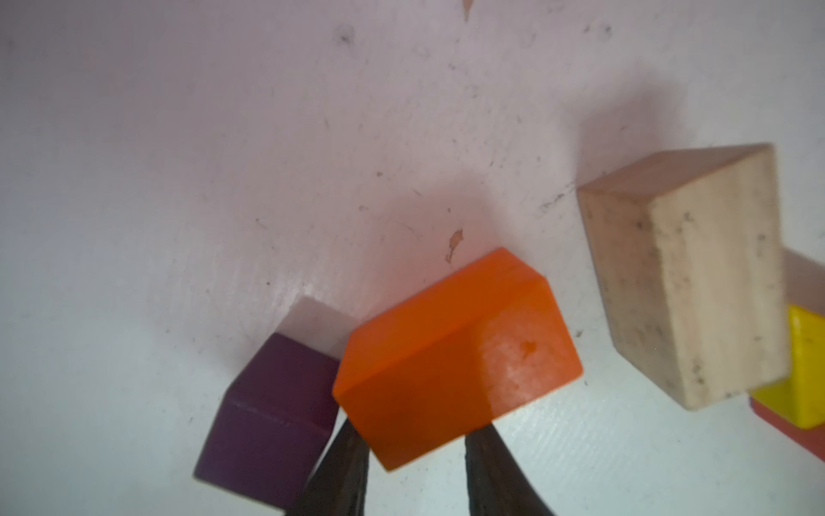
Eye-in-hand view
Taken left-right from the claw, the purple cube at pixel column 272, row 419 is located 3.7 cm to the left.
